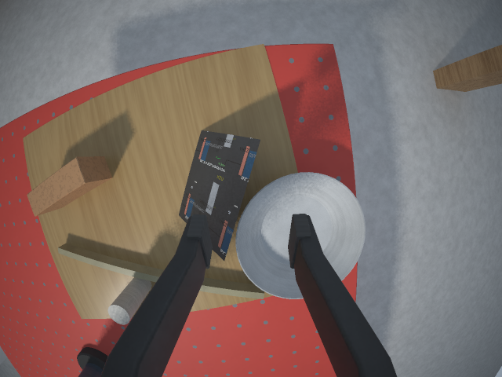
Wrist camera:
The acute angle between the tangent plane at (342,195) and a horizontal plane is 52 degrees.
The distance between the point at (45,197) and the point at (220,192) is 0.214 meters.
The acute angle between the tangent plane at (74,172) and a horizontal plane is 0 degrees.
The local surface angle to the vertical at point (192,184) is 36 degrees.
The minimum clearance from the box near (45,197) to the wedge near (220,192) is 0.098 meters.
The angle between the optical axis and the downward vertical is 8 degrees.
